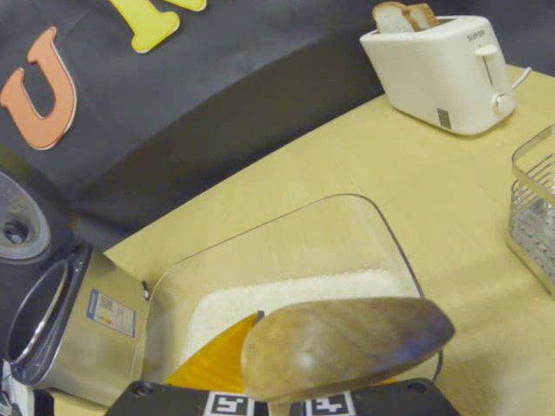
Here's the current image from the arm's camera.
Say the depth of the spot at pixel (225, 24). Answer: 41.8 centimeters
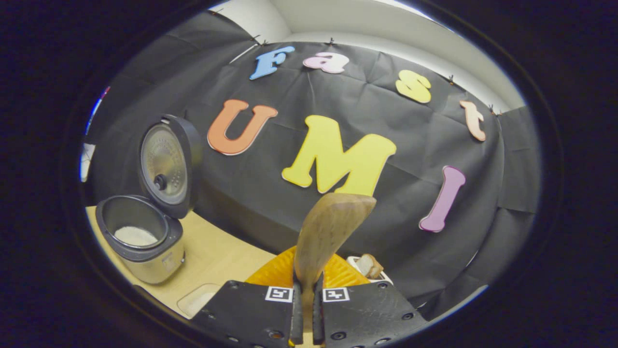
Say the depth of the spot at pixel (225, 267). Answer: 39.1 centimeters
